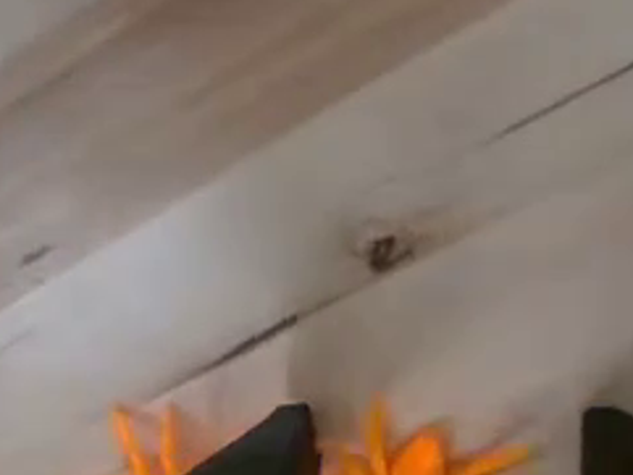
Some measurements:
Camera distance of the spot at pixel (573, 337)? No need to be exact.
I'd estimate 0.09 m.
The spot at pixel (106, 35) — depth? No need to be exact.
I'd estimate 0.08 m.
What's the range from the camera to the spot at pixel (537, 342)? No need to be exact.
0.09 m or so.
Estimate the camera's range to the spot at pixel (403, 415). No need to be exact.
Roughly 0.10 m from the viewpoint.
In three-dimensional space, how far apart are the spot at pixel (403, 415) and the spot at pixel (537, 342)? No need to be exact.
About 0.02 m, straight-line.
I want to know how far the spot at pixel (109, 38) is from the camera. No need to be exact.
It's roughly 0.08 m from the lens.
Depth reading at the spot at pixel (600, 331)? No need to be exact.
It's 0.09 m away.
